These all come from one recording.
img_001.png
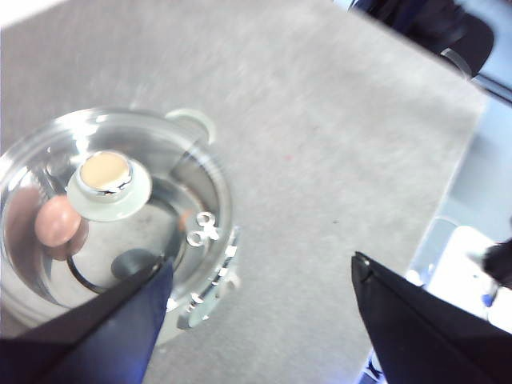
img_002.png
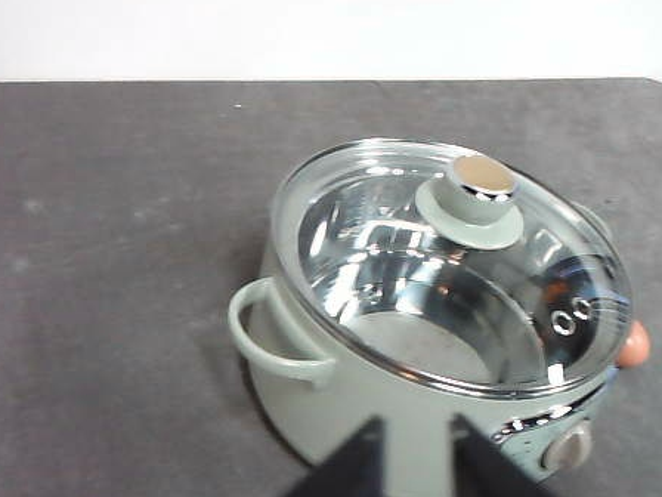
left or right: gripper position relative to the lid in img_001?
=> right
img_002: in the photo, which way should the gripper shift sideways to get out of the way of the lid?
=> left
